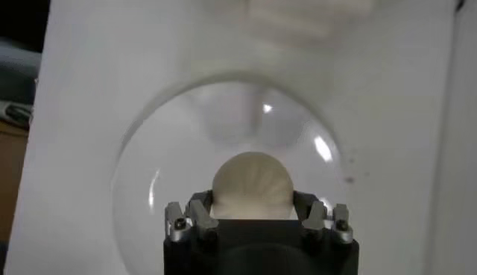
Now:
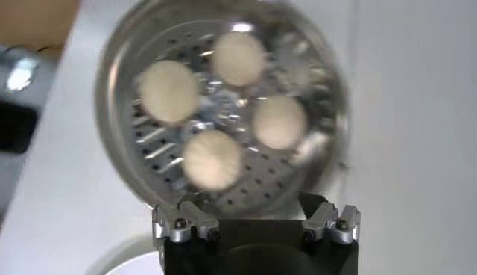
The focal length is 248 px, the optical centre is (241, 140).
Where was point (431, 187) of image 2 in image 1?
out of view
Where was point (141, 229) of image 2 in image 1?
[203, 68]
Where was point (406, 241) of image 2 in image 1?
out of view
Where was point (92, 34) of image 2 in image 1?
out of view
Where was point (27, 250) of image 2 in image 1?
[77, 83]
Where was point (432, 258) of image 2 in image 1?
out of view
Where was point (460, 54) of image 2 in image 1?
out of view
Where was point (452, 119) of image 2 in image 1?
out of view
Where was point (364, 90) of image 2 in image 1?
out of view
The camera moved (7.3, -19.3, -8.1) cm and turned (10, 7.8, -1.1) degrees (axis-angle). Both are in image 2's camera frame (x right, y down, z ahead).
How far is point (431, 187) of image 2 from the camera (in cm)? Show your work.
In image 1: out of view, so can't triangulate
Depth ≈ 61.0 cm
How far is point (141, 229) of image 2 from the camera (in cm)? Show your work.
In image 1: (203, 68)
Lens distortion: small
Corrected for the turn = (203, 68) rotated by (-10, -7.8, 1.1) degrees = (170, 111)
Shift in y = 111 − 229 = -118 px
Pixels from centre = 111 − 140 = -29 px
Depth = (focal length × move down − pixels from centre × move ahead) / shift = (248 × (-19.3) − (-29) × (-8.1)) / (-118) = (-4786.4 − 234.9) / (-118) = -5021.3 / (-118) = 42.6 cm
